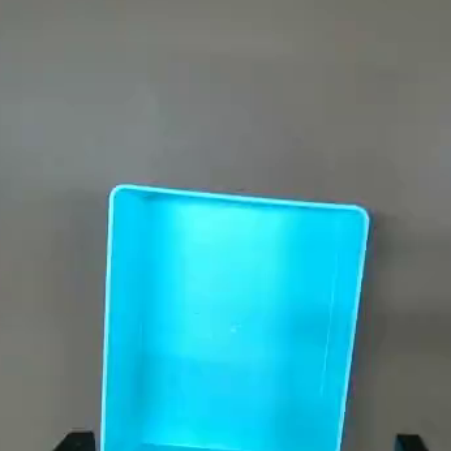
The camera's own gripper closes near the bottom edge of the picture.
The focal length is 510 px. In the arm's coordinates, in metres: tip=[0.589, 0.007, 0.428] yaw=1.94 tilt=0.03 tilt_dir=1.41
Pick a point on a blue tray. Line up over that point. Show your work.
Blue tray: pixel (233, 297)
Spot straight below the gripper: (264, 269)
Gap right in the picture ≈ -0.035 m
Gap up in the picture ≈ -0.033 m
Picture right, in the arm's axes = (cos(yaw), sin(yaw)) = (cos(1.94), sin(1.94)) = (-0.361, 0.933)
Picture up, in the arm's axes = (-sin(yaw), cos(yaw)) = (-0.933, -0.361)
Move = gap right * picture right + gap up * picture up = -0.035 * (-0.361, 0.933) + (-0.033) * (-0.933, -0.361) = (0.043, -0.021) m
Target = tip + move = (0.589, 0.007) + (0.043, -0.021) = (0.632, -0.014) m
Length of the move = sqrt(0.043^2 + (-0.021)^2) = 0.048 m
Lined up already (within 0.02 m)? 0.048 >= 0.02, so no
